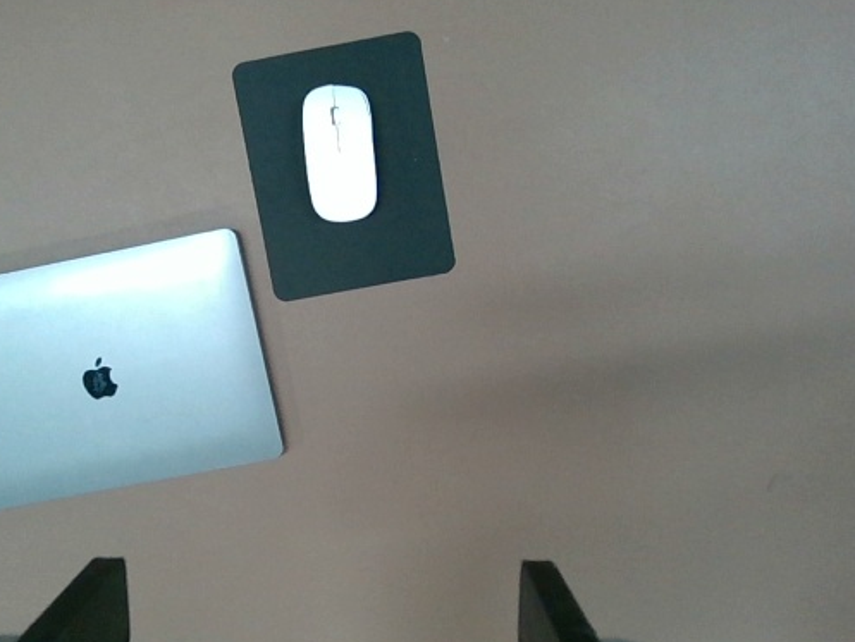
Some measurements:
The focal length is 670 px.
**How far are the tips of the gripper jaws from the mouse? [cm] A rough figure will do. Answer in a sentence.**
The mouse is 45 centimetres away.

